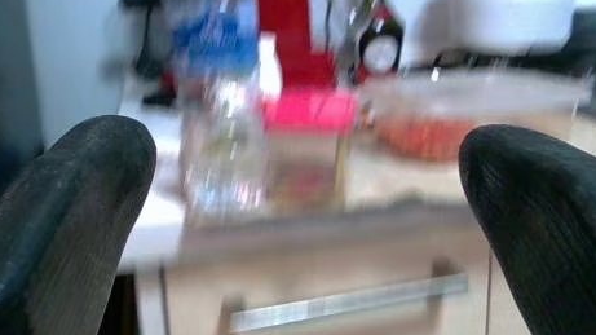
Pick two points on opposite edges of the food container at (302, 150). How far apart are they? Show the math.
True size ≈ 5.7 cm
Opposite edges: (270, 152), (350, 149)
Size in pixels = √((350 − 270)² + (152 − 149)²) = 80 px
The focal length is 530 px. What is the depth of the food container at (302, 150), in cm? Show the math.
Distance = focal length × true size ÷ size in pixels = 530 × 5.7 ÷ 80 = 37.8 cm
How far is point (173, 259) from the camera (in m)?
0.394
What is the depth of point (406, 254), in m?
0.454
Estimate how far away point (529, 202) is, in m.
0.079
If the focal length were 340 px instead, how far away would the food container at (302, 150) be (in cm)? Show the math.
Distance = focal length × true size ÷ size in pixels = 340 × 5.7 ÷ 80 = 24.2 cm
